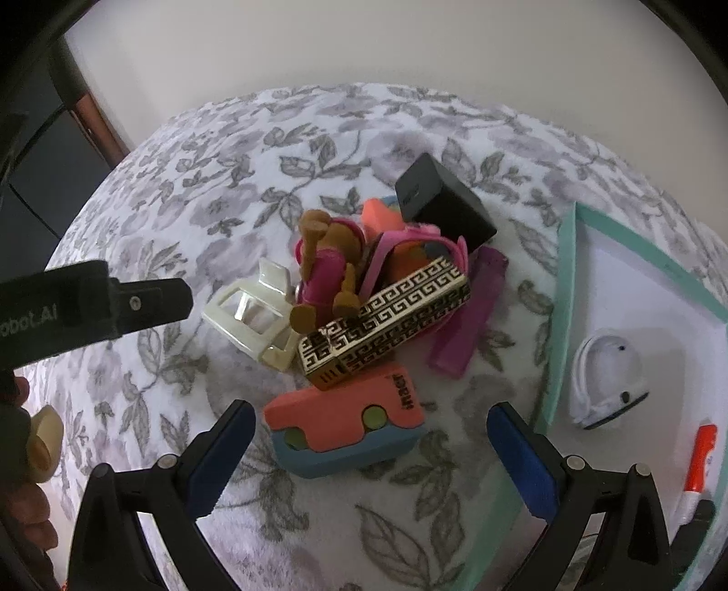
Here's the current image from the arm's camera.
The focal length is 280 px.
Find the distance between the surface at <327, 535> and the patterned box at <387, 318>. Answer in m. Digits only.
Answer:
0.113
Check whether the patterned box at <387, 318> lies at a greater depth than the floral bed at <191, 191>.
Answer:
no
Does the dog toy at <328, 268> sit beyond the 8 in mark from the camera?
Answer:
no
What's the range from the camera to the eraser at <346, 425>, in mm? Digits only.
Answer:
114
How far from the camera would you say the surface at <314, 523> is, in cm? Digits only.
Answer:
11.3
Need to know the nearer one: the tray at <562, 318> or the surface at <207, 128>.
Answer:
tray at <562, 318>
